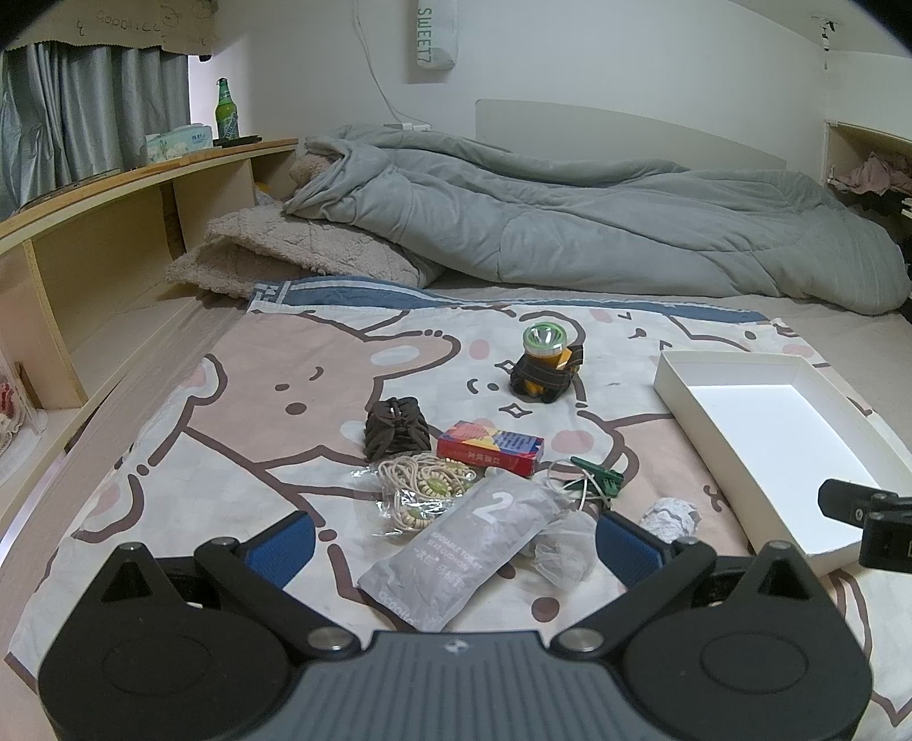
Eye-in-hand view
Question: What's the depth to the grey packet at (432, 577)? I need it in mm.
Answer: 264 millimetres

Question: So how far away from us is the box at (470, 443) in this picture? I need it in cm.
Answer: 37.8 centimetres

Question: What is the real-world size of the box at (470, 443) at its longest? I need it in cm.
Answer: 9.1 centimetres

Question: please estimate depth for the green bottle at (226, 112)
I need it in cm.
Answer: 89.7 centimetres

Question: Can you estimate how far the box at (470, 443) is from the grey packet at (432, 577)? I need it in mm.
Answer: 142 millimetres

